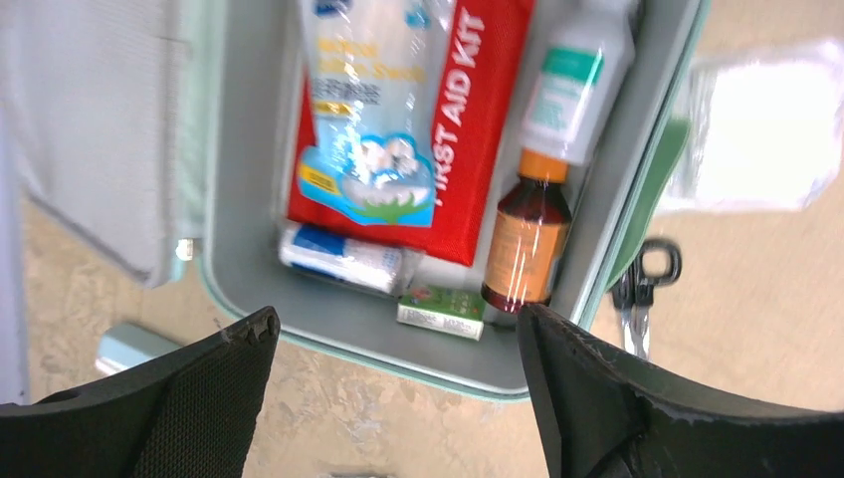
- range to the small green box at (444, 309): 28.3 cm
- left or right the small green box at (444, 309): Right
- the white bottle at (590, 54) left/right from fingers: Right 8.9 cm
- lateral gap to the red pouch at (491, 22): Right 4.3 cm
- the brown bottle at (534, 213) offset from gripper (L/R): Right 6.8 cm
